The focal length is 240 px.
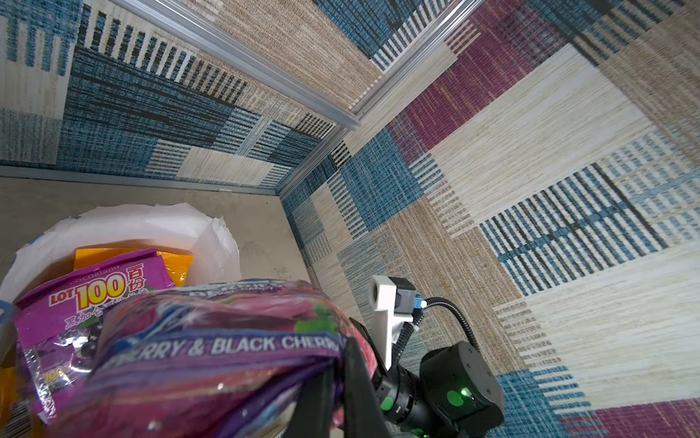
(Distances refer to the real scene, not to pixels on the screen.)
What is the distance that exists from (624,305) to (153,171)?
0.99m

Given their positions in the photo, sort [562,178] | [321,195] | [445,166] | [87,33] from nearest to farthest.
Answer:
[87,33] < [562,178] < [445,166] < [321,195]

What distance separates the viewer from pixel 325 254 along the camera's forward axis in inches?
32.67

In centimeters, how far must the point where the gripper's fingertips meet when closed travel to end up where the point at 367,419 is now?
3.7

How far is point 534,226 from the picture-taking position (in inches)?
19.24

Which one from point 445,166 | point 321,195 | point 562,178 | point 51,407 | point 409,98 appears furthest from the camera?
point 321,195

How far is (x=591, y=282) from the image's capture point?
441 millimetres

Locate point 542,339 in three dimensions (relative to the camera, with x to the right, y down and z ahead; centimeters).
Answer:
(41.0, 23.8, 48.5)

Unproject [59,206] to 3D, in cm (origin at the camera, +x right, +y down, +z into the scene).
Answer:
(-50.3, -0.9, 44.3)

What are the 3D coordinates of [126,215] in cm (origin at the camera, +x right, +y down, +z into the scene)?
(-25.3, 0.4, 29.4)

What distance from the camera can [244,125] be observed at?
0.61m

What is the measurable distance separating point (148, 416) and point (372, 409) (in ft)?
0.18

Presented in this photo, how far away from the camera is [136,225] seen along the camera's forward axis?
0.31 metres

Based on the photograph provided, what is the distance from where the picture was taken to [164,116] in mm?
503

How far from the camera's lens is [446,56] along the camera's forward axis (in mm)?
593

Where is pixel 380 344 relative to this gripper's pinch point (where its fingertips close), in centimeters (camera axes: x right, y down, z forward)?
(5.1, 9.0, 18.3)

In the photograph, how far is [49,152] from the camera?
45.4 centimetres

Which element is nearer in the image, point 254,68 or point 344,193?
point 254,68

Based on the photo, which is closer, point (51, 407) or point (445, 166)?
point (51, 407)

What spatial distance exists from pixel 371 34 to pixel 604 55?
423 millimetres

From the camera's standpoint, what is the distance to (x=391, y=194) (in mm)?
681

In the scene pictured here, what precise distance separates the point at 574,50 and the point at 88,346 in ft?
2.75

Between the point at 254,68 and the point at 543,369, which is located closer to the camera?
the point at 254,68

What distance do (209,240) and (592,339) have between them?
68.1 cm

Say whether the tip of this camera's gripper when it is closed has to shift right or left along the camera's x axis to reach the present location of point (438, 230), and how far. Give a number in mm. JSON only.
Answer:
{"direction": "right", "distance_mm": 253}

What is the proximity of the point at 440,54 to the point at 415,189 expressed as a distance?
12.36 inches

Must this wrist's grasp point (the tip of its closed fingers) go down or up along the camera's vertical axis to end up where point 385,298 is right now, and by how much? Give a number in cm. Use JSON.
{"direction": "down", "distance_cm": 3.8}
